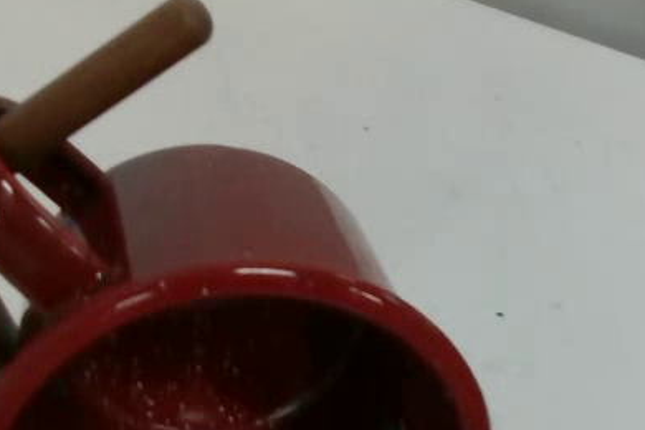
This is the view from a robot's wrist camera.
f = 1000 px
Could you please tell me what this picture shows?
The picture shows a shiny red mug seen close up, with a brown wooden rod near its handle, against a white surface.

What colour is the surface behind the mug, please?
The surface is white.

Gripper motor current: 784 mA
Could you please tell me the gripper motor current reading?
784 mA

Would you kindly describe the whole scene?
A glossy red mug fills the lower left of the view, with its open rim towards the camera and its handle on the left. A brown, round-ended wooden rod sticks out by the handle. Behind them is a plain white surface with a few small dark specks, and a grey area shows in the top right corner.

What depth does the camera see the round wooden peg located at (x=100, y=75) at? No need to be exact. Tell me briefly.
Depth: 176 millimeters.

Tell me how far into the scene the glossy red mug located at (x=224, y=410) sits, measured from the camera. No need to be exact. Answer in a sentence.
The camera is 265 millimeters from the glossy red mug located at (x=224, y=410).

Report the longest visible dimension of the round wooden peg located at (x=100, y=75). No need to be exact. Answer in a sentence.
It's about 46 millimeters long.

